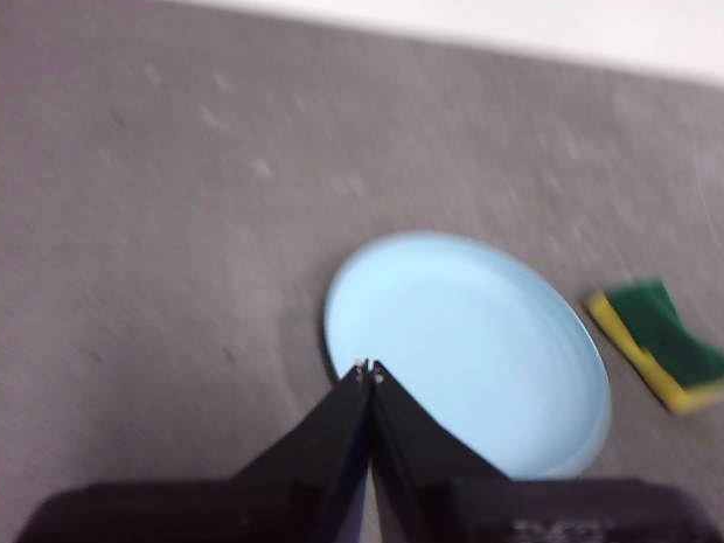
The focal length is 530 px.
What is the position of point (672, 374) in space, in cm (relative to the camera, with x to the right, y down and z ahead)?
(23.5, 7.8, 40.2)

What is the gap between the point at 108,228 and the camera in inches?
14.87

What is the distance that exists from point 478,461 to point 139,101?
495 millimetres

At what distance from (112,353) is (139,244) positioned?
0.296 feet

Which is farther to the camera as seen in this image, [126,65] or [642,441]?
[126,65]

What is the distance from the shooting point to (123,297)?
0.343 m

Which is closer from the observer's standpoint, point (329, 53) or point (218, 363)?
point (218, 363)

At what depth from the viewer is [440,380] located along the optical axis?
359mm

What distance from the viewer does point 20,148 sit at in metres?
0.408

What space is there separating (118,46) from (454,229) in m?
0.383

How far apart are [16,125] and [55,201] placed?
9.5 cm

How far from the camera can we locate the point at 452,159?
0.562m

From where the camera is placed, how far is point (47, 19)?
536 millimetres

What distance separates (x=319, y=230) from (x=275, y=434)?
0.181m

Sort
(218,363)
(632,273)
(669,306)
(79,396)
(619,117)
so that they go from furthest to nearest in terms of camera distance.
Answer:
1. (619,117)
2. (632,273)
3. (669,306)
4. (218,363)
5. (79,396)

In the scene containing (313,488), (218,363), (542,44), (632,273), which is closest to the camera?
(313,488)

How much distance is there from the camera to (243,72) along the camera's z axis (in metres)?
0.566

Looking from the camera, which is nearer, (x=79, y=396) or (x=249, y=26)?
(x=79, y=396)

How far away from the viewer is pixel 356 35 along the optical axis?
0.710 meters

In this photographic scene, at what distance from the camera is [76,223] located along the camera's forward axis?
37.4 centimetres

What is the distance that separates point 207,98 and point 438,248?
10.81 inches

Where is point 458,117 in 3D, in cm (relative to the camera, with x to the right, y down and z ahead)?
(11.4, -18.3, 62.7)

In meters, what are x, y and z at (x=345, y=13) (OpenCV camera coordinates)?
(-0.023, -0.347, 0.715)
